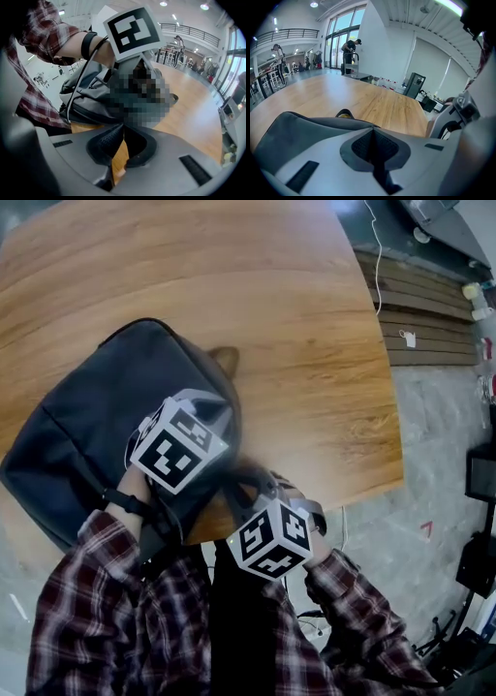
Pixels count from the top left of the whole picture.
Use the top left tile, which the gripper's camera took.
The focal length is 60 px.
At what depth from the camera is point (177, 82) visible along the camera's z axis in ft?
1.018

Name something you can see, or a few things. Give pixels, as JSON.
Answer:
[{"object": "backpack", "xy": [86, 97]}]
